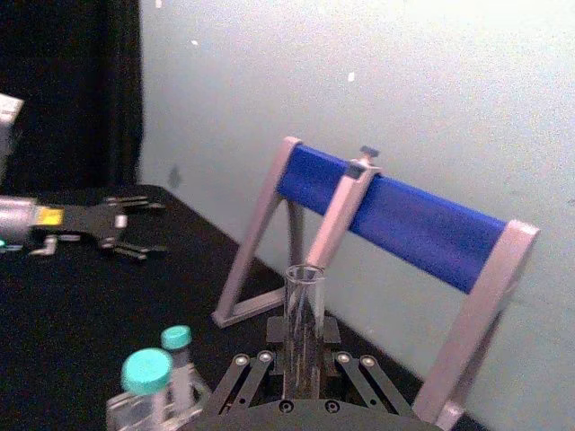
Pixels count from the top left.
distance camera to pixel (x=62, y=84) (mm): 874
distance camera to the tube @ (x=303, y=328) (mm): 138
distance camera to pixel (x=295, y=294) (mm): 138
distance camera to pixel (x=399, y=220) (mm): 349
